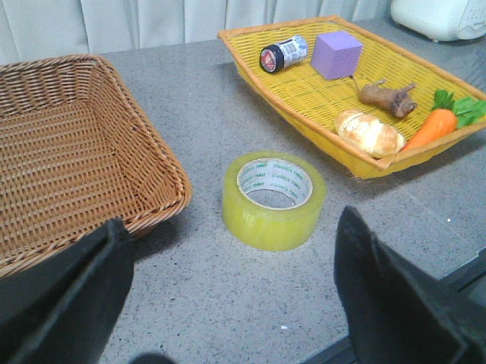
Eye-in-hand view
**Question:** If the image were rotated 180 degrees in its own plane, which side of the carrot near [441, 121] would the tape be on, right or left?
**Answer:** right

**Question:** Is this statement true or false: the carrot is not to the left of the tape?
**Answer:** true

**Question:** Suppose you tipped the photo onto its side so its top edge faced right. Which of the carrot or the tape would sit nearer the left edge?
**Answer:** the tape

